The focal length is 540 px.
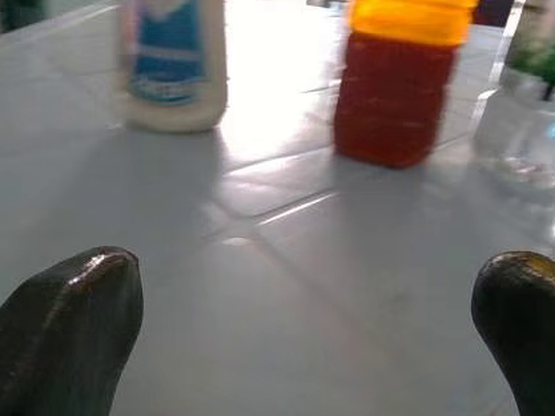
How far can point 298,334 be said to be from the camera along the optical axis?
0.515ft

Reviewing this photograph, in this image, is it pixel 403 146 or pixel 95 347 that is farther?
pixel 403 146

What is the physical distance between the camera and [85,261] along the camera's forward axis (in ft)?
0.275

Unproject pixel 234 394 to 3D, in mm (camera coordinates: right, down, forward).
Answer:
(-11, 47, 135)

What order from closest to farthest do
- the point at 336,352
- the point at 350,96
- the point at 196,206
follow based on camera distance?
the point at 336,352
the point at 196,206
the point at 350,96

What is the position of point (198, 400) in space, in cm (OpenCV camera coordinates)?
(-1.9, 4.8, 13.2)

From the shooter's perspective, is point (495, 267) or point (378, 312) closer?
point (495, 267)

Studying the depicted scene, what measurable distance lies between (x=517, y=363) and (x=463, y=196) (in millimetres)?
179

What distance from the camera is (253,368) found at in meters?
0.143

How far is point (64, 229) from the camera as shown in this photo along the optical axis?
195mm

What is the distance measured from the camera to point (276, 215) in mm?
220

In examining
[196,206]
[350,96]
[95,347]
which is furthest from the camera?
[350,96]

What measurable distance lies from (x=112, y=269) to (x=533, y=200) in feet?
0.749

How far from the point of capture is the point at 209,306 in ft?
0.540

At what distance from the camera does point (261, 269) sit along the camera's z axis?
0.185m

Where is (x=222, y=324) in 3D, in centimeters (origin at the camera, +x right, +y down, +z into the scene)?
(-1.6, 3.5, 15.7)

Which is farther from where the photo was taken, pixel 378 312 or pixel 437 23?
pixel 437 23

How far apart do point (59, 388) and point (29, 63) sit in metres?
0.359

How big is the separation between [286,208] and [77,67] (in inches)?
8.90

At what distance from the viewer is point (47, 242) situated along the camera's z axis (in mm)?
186

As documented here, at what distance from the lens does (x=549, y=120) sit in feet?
0.848

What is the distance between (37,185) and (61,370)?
17.7 cm

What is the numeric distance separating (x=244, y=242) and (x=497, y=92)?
0.167 m
